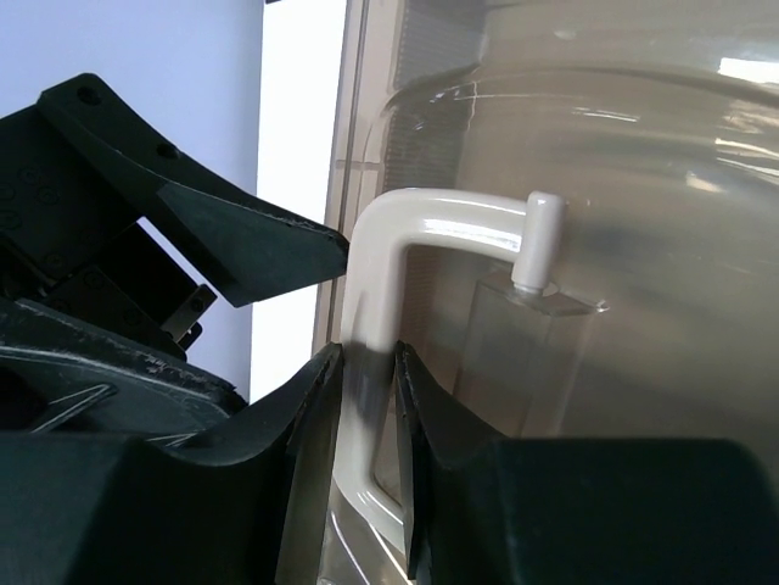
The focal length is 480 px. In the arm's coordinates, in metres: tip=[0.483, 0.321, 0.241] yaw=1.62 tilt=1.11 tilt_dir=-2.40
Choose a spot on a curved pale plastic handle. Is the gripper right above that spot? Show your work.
Curved pale plastic handle: at (371, 305)
Going straight down, the gripper lands at: (369, 352)
Offset right in the image: about 0.009 m
Offset up in the image: about 0.017 m
Image right, in the arm's axes = (cos(yaw), sin(yaw)) = (cos(1.62), sin(1.62)) = (-0.049, 0.999)
Image up, in the arm's axes = (-sin(yaw), cos(yaw)) = (-0.999, -0.049)
Move = offset right * image right + offset up * image up = 0.009 * (-0.049, 0.999) + 0.017 * (-0.999, -0.049) = (-0.017, 0.008) m
Goal = tip + move = (0.483, 0.321) + (-0.017, 0.008) = (0.466, 0.329) m
Distance to move = sqrt((-0.017)^2 + 0.008^2) = 0.019 m
Lined up (within 0.02 m)? 0.019 < 0.02, so yes
